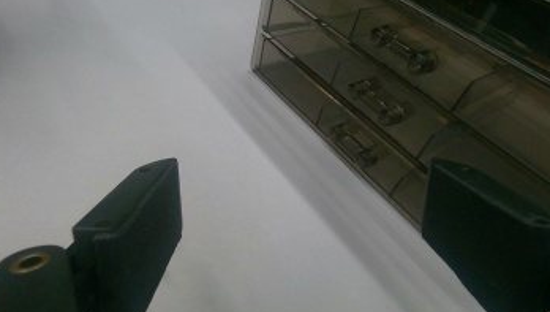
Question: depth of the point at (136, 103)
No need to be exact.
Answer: Roughly 23cm.

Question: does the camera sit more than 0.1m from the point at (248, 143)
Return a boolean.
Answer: True

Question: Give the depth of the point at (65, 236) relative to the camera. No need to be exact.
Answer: Roughly 16cm.

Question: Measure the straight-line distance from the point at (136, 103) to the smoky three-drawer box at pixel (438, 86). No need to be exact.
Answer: Roughly 19cm.

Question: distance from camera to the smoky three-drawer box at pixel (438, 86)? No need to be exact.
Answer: Roughly 17cm.

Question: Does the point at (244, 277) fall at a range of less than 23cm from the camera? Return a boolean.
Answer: True

